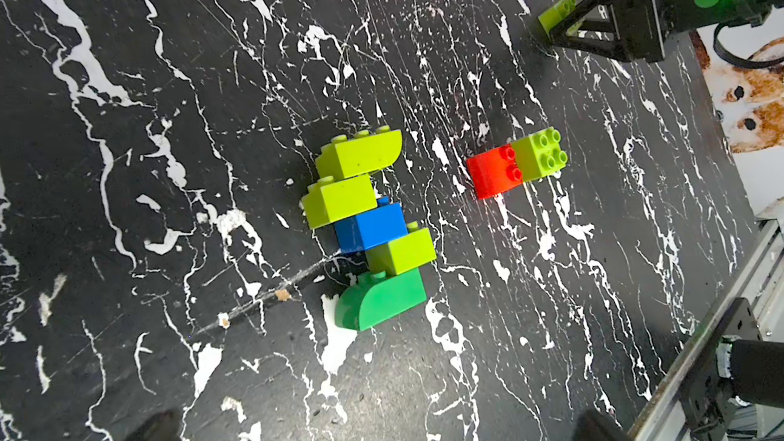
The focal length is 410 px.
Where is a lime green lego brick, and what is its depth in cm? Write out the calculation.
Pixel: (358, 155)
Edge pixels: (315, 163), (402, 142)
Apparent size = √((402 − 315)² + (163 − 142)²) = 89 px
True size ≈ 5.3 cm
Distance = focal length × true size ÷ apparent size = 410 × 5.3 ÷ 89 = 24.4 cm
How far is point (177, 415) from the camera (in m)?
0.194
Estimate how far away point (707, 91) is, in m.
0.567
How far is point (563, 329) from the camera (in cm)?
34.0
